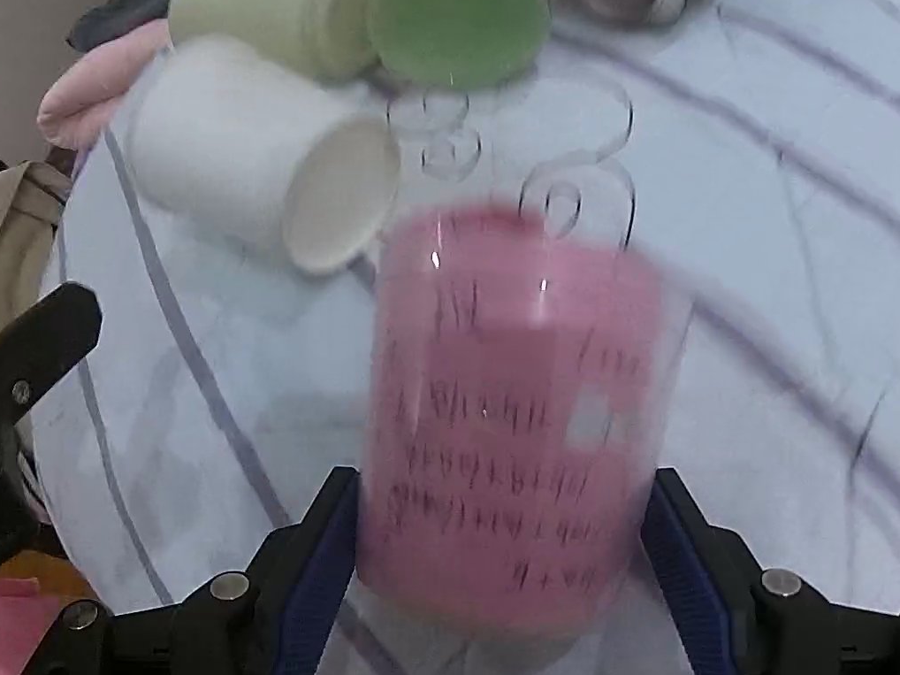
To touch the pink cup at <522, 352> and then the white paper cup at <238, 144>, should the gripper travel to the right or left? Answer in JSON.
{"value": "left"}
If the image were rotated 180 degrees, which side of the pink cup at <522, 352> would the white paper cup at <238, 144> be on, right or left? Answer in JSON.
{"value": "right"}
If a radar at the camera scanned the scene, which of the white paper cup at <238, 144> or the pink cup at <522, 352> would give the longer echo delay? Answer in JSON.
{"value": "the white paper cup"}
